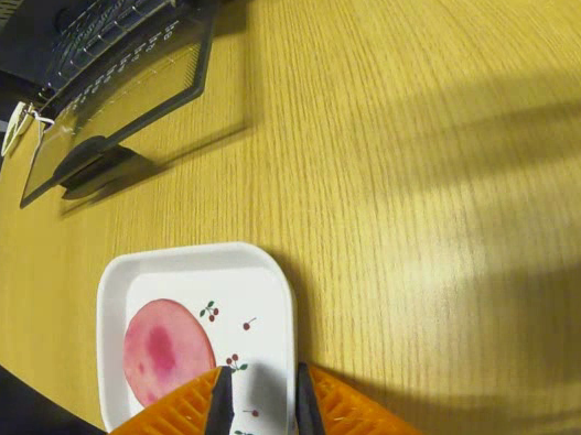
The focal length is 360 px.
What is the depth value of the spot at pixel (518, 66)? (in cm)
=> 12.5 cm
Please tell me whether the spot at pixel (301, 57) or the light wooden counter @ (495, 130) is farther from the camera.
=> The spot at pixel (301, 57)
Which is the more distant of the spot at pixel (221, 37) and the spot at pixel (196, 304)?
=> The spot at pixel (221, 37)
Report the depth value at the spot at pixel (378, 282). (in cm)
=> 14.5 cm
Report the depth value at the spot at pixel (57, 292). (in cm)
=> 27.8 cm
